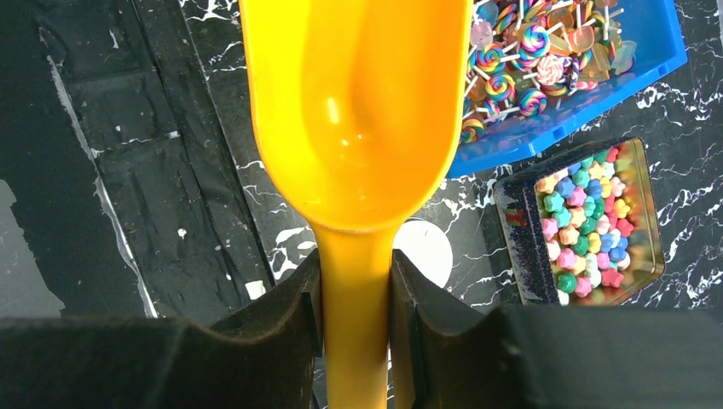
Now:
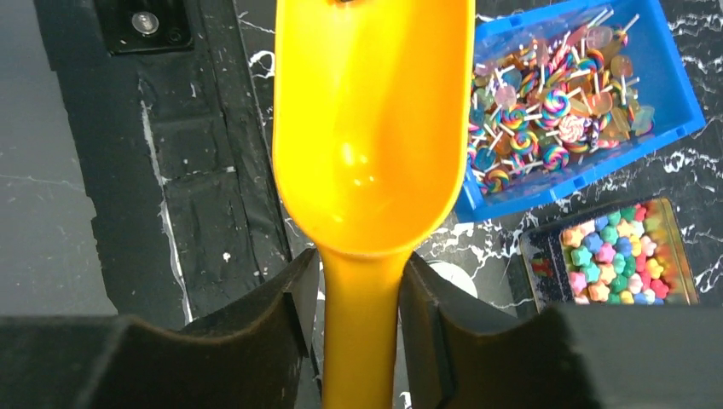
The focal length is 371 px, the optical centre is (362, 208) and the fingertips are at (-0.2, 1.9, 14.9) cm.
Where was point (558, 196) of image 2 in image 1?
[537, 150]
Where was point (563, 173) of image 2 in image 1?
[540, 120]
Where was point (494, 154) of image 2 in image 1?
[468, 101]
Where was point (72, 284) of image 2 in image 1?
[2, 280]
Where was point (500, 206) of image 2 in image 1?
[477, 161]
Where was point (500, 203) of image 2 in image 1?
[476, 157]
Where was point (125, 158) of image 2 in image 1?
[40, 129]
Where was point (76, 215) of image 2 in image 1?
out of view
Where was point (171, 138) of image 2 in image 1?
[96, 101]
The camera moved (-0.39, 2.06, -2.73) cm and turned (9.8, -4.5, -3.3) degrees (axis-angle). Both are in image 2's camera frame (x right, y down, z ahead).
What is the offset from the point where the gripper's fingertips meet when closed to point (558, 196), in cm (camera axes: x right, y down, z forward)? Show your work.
In image 1: (537, 150)
Lens distortion: small
Corrected for the turn = (537, 150) rotated by (-9.8, 4.5, 3.3) degrees = (573, 224)
Shift in y = 224 − 196 = 28 px
Pixels from centre = 224 − 208 = 16 px
Depth = (focal length × move down − pixels from centre × move ahead) / shift = (371 × 2.06 − 16 × (-2.73)) / 28 = (764.26 − (-43.68)) / 28 = 807.94 / 28 = 28.9 cm
Right of the camera ≈ 15.5 cm
Down from the camera ≈ -0.9 cm
Offset = (right, down, depth) − fingertips = (15.5, -0.9, 28.9) − (-0.2, 1.9, 14.9) = (15.7, -2.8, 14.0) cm
Between the fingers? no
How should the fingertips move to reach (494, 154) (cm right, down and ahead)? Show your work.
In image 1: (468, 101)
Lens distortion: small
Corrected for the turn = (468, 101) rotated by (-9.8, 4.5, 3.3) degrees = (500, 172)
Shift in y = 172 − 154 = 18 px
Pixels from centre = 172 − 208 = -36 px
Depth = (focal length × move down − pixels from centre × move ahead) / shift = (371 × 2.06 − (-36) × (-2.73)) / 18 = (764.26 − 98.28) / 18 = 665.98 / 18 = 37.0 cm
Right of the camera = (x − centre x) × depth / focal length = (494 − 362) × 37.0 / 371 = 13.2 cm
Down from the camera = (y − centre y) × depth / focal length = (154 − 208) × 37.0 / 371 = -5.4 cm
Offset = (right, down, depth) − fingertips = (13.2, -5.4, 37.0) − (-0.2, 1.9, 14.9) = (13.4, -7.3, 22.1) cm
Between the fingers? no
